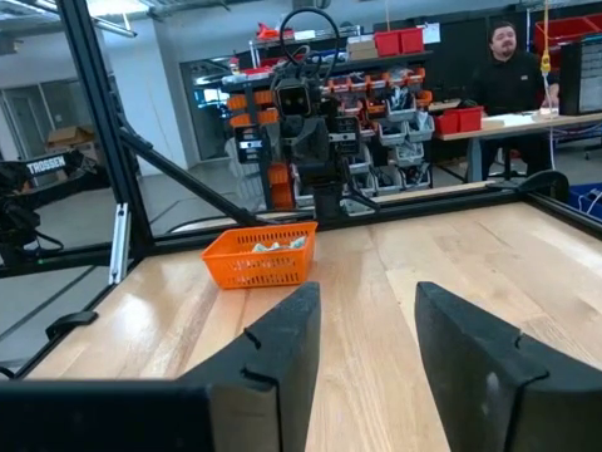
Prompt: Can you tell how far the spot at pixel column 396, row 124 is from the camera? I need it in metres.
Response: roughly 2.278 metres

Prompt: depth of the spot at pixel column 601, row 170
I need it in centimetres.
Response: roughly 330.3 centimetres

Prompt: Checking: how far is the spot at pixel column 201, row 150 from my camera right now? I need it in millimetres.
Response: roughly 5557 millimetres

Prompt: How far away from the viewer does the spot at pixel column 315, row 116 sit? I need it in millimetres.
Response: roughly 597 millimetres

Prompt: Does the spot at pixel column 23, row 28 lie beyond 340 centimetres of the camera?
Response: yep

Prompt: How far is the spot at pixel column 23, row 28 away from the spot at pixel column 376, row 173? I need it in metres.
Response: roughly 4.750 metres

